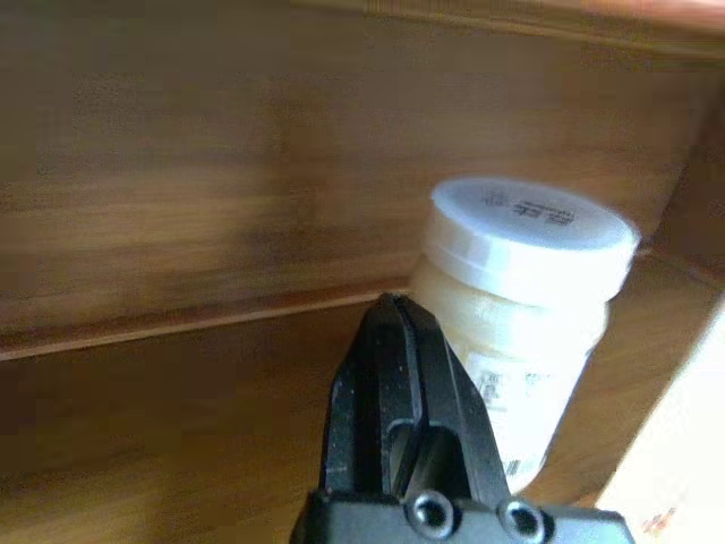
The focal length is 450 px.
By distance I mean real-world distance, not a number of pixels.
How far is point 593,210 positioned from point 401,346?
3.27 inches

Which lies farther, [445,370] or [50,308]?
[50,308]

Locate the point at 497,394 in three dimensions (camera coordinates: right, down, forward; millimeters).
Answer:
(34, 30, 111)

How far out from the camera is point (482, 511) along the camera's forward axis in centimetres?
5.9

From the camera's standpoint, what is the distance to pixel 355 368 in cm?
8.3

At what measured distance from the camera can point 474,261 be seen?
107mm

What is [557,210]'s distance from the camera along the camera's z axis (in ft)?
0.413

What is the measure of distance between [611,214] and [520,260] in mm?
40

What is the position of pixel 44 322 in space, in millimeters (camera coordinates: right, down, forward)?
(-143, 22, 199)

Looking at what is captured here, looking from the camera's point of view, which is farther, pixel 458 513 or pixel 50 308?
pixel 50 308

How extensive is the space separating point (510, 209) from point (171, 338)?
6.66 inches

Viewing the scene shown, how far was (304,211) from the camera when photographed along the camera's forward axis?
0.224m

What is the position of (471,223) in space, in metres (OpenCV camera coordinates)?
(0.027, -0.012, 0.110)

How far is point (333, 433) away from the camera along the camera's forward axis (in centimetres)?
7.1

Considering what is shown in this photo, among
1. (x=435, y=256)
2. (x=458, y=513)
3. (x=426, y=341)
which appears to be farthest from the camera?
(x=435, y=256)

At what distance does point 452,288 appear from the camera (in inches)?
4.26

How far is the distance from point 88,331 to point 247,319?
7.3 centimetres

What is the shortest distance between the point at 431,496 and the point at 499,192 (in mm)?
100

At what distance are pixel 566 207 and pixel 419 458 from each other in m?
0.090

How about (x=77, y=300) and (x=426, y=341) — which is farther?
(x=77, y=300)

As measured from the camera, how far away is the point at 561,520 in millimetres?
61

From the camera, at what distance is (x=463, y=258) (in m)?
0.107

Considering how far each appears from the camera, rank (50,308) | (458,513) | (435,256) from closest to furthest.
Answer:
(458,513) < (435,256) < (50,308)
